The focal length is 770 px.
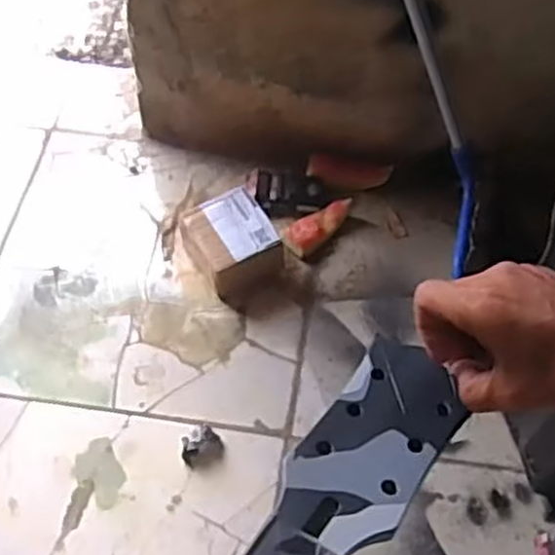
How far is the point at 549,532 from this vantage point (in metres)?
0.81

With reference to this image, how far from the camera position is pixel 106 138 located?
3.609 feet

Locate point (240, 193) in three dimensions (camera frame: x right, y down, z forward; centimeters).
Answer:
(-4.5, -10.6, 97.8)

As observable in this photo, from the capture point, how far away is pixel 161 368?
0.92 m

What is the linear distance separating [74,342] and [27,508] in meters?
0.20

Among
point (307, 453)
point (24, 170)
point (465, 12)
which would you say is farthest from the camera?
point (24, 170)

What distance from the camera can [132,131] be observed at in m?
1.10

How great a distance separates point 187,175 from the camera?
1.06m

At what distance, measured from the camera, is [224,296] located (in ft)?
3.12

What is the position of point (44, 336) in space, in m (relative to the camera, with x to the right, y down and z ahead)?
(-0.278, 0.070, 0.939)

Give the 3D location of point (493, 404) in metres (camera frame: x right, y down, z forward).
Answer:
(0.126, 0.074, 0.449)

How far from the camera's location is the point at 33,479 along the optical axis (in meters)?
0.85

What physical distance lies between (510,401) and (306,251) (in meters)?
0.58

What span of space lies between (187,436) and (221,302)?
0.578ft

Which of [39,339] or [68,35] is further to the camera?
[68,35]

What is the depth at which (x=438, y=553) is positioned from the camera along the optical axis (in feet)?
2.67

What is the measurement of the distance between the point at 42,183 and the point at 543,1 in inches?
26.36

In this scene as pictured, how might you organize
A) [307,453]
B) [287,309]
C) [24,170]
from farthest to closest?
[24,170] → [287,309] → [307,453]

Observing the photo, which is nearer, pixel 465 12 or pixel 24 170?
pixel 465 12

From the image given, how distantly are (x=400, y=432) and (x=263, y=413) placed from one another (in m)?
0.45

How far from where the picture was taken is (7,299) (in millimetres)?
961

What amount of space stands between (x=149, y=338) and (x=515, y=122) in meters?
0.52
